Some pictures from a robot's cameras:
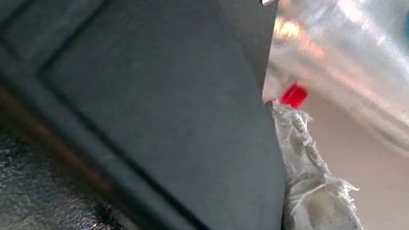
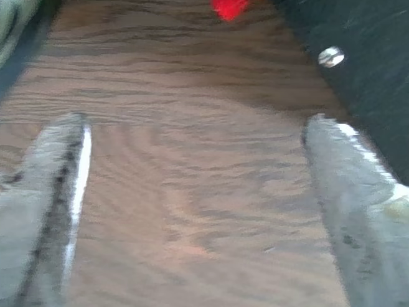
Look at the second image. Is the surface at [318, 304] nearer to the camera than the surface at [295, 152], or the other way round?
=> Looks like the surface at [295, 152].
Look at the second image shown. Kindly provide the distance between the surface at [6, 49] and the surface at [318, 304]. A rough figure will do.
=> About 38 centimeters apart.
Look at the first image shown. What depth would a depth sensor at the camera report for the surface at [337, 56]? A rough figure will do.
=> The surface at [337, 56] sits about 36 centimeters away.
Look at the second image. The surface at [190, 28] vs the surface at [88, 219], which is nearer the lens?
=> The surface at [190, 28] sits closer.
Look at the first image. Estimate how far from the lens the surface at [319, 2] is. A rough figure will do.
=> Approximately 33 centimeters.
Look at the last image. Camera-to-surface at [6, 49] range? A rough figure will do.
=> Approximately 27 centimeters.
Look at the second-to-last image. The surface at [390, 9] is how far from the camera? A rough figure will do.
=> Somewhere near 33 centimeters.
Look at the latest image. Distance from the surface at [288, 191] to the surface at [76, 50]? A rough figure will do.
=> Around 23 centimeters.
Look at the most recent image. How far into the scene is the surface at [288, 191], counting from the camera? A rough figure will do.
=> That's 38 centimeters.
